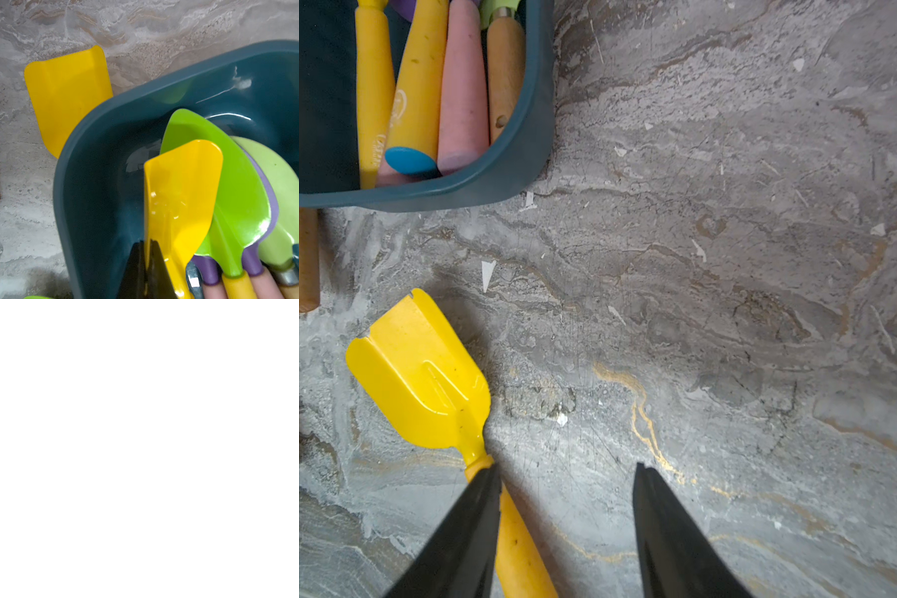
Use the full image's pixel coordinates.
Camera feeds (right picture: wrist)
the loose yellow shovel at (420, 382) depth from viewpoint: 20.5 cm.
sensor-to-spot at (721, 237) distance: 18.3 cm.
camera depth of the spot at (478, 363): 20.7 cm.
